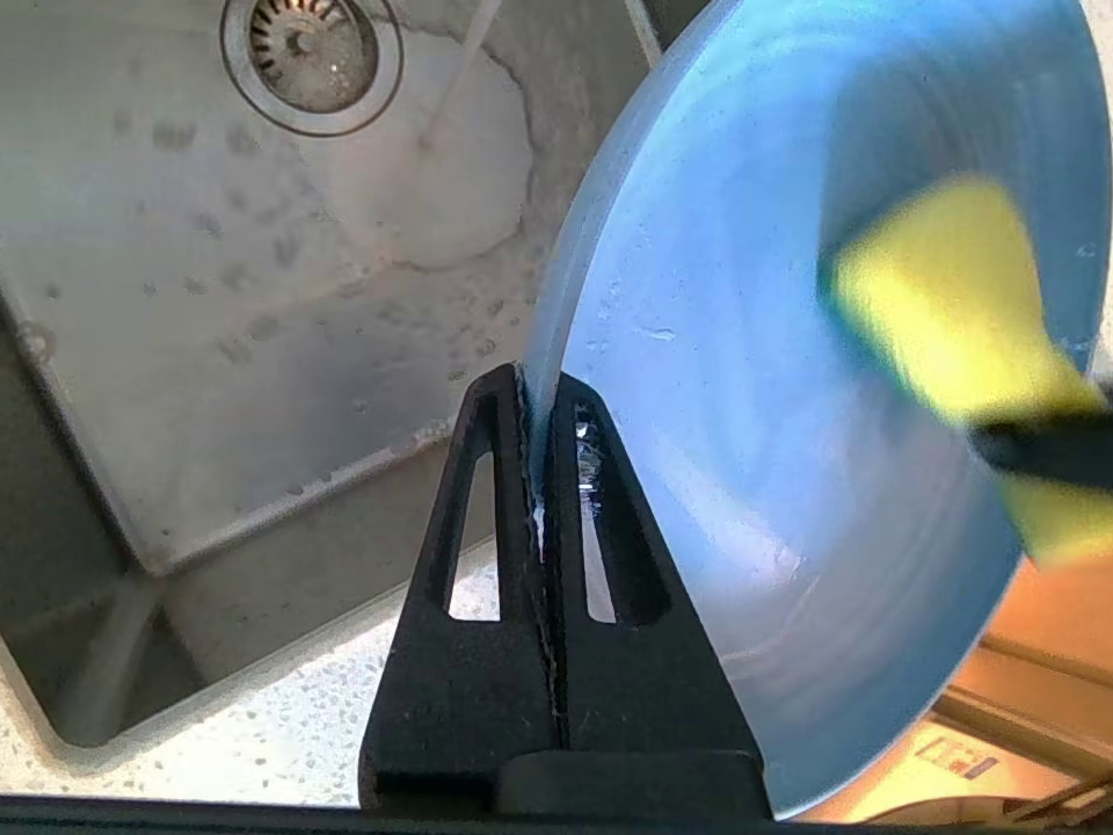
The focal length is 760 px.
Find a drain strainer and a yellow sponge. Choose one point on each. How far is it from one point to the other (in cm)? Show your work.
Drain strainer: at (311, 50), depth ≈ 49.1 cm
Yellow sponge: at (929, 282), depth ≈ 19.1 cm
Difference across the image ≈ 29.9 cm
Depth difference = 49.1 - 19.1 = 30.0 cm
Straight-line distance = √(difference across the image² + depth difference²) = √(29.9² + 30.0²) = 42.4 cm
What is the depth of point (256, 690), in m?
0.284
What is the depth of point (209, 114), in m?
0.470
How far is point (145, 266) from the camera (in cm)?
45.9
